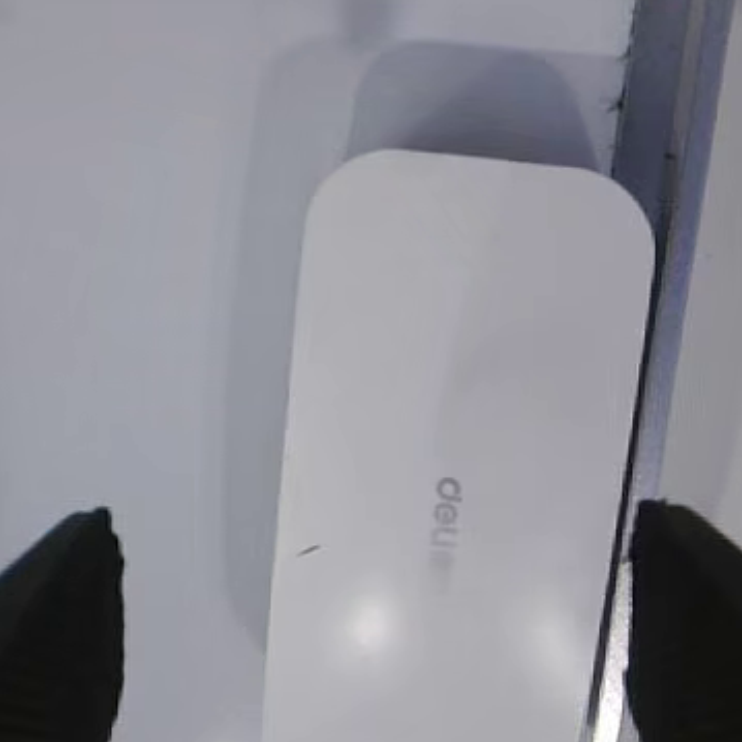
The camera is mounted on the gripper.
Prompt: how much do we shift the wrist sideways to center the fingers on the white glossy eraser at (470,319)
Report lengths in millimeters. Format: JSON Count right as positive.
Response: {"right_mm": 20}

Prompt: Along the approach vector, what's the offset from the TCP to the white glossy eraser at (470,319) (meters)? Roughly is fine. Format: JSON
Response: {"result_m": 0.07}

